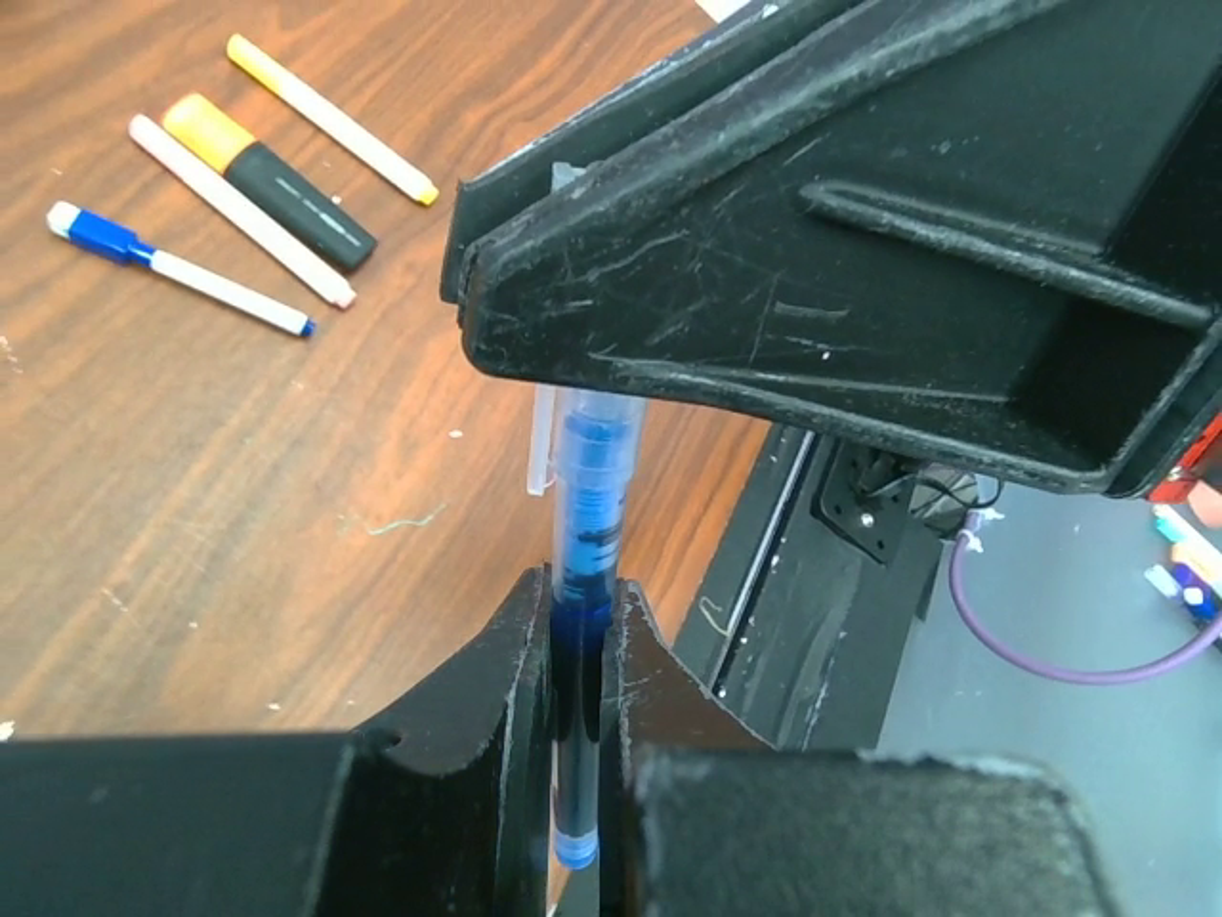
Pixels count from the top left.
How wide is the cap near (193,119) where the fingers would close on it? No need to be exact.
2 cm
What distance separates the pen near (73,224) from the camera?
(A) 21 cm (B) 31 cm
B
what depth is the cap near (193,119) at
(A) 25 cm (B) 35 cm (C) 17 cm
B
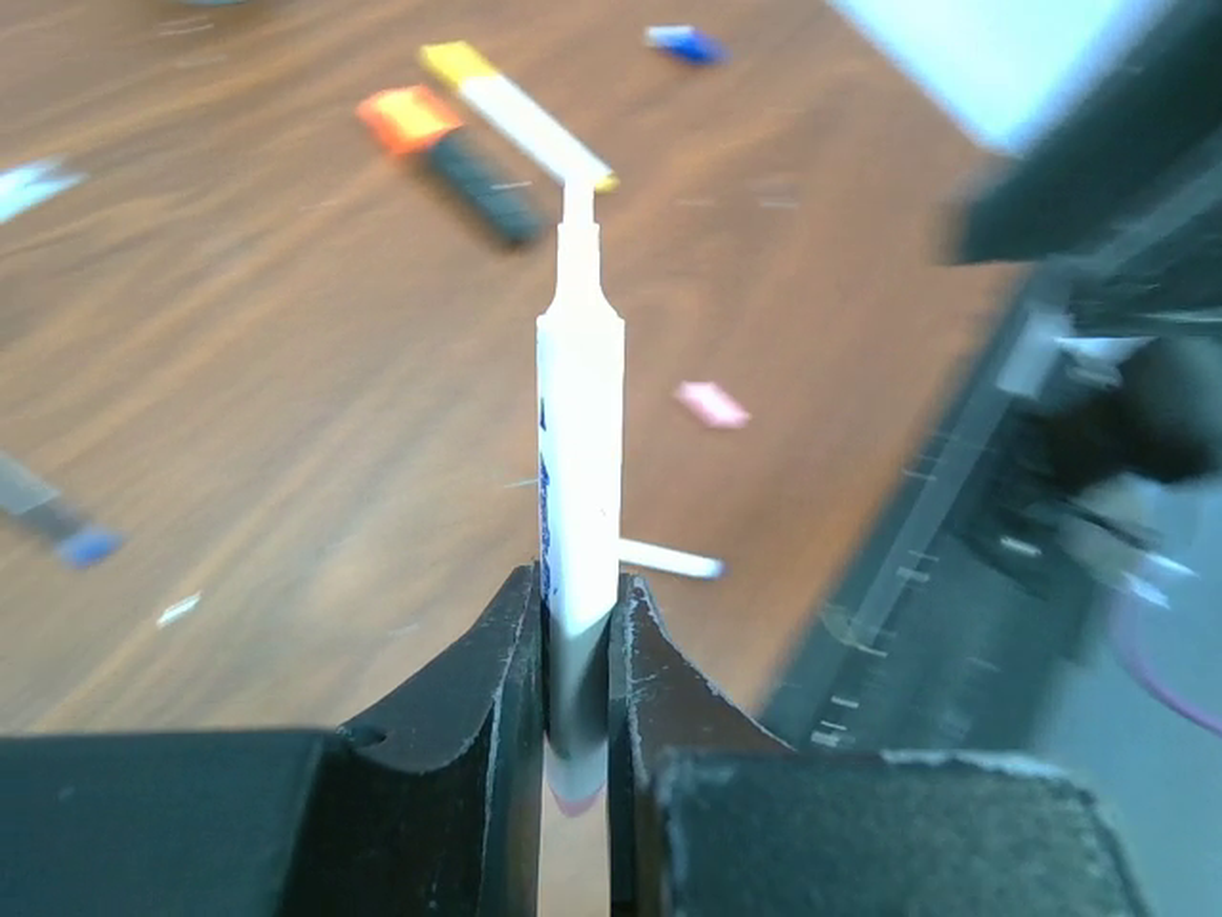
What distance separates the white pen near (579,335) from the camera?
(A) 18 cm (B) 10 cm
B
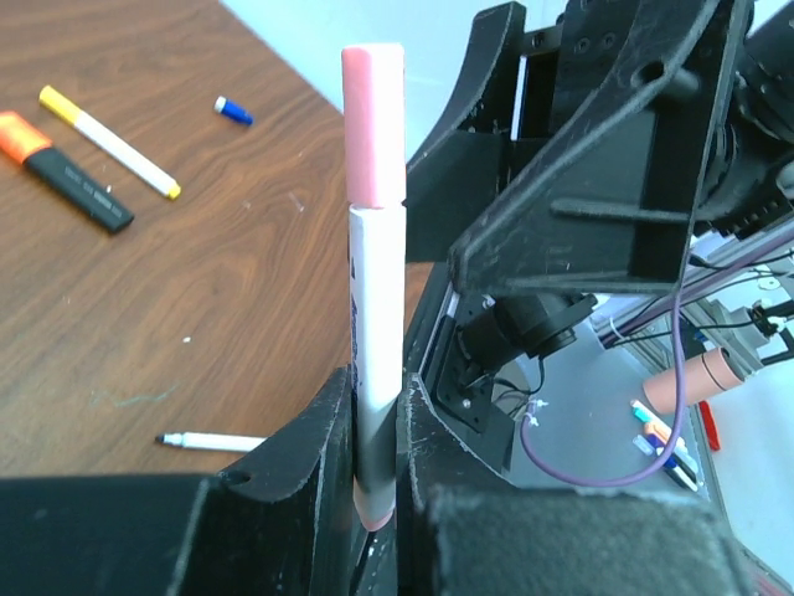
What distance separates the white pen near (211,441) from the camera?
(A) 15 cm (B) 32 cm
B
